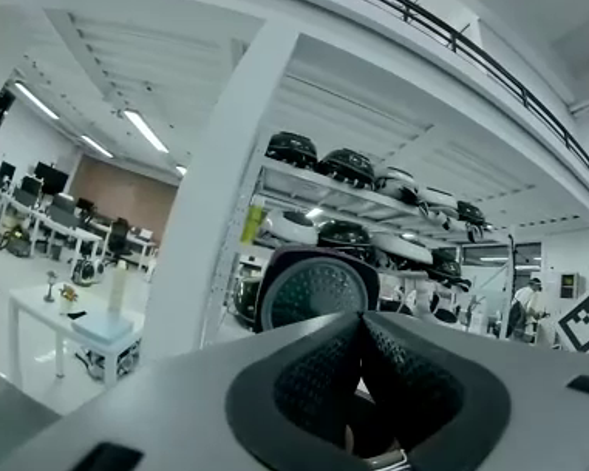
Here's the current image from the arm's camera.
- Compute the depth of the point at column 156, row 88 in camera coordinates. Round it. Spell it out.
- Eight feet.
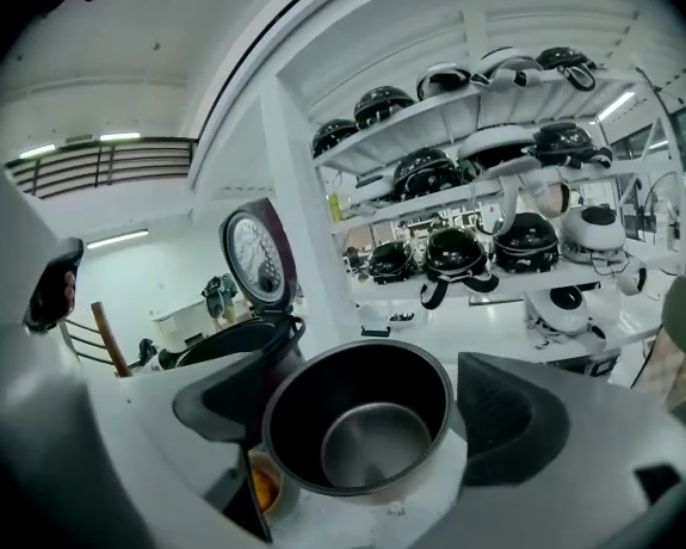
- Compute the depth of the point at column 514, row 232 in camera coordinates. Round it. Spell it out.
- Two feet.
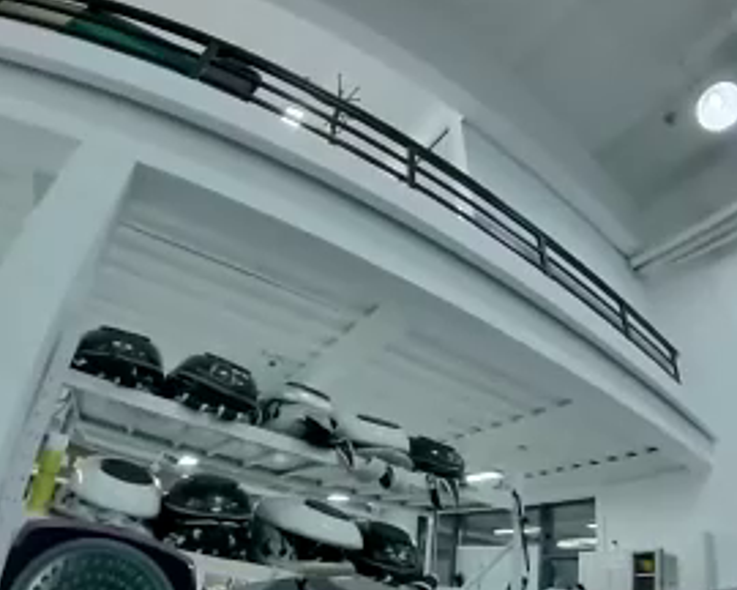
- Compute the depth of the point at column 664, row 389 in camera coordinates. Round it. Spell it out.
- Ten feet.
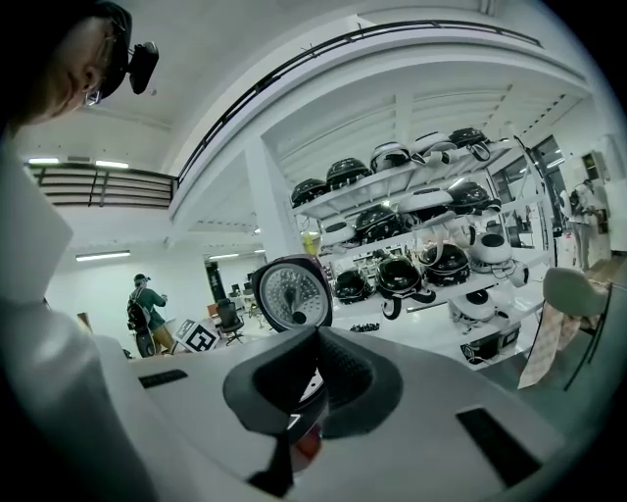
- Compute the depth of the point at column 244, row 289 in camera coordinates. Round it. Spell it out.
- Eighteen feet.
